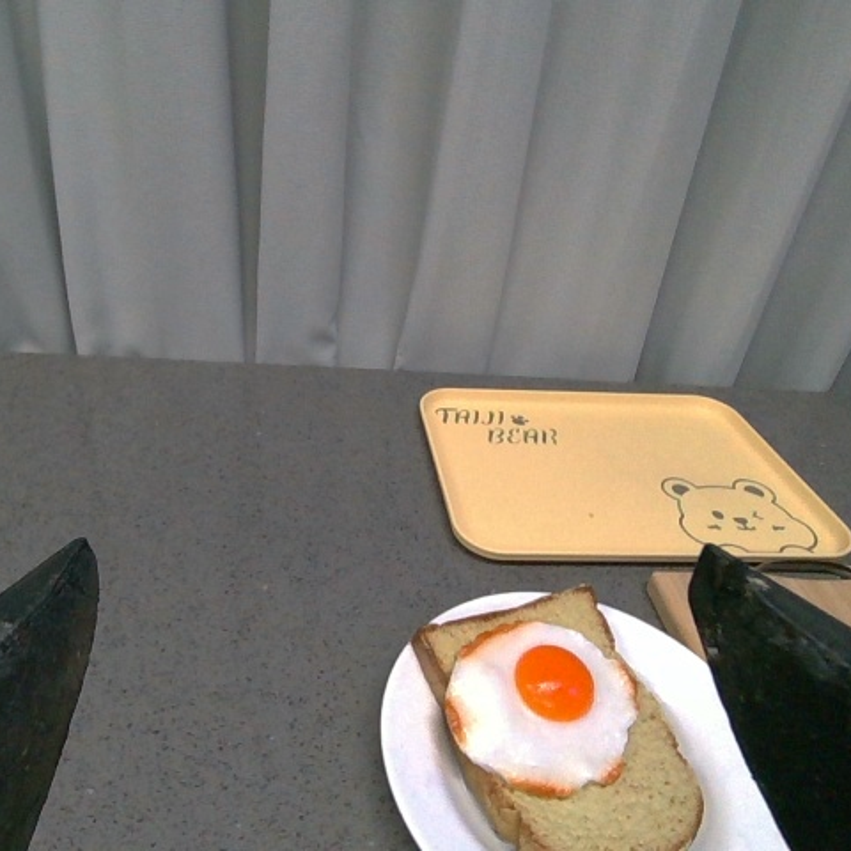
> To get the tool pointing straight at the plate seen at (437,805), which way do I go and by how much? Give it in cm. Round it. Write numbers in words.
right by four centimetres, then down by twenty-four centimetres
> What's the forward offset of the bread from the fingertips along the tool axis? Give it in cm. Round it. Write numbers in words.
twelve centimetres
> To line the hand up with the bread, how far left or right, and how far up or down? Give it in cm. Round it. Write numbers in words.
right by fourteen centimetres, then down by twenty-four centimetres
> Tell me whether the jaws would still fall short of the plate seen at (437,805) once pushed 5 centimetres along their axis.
yes
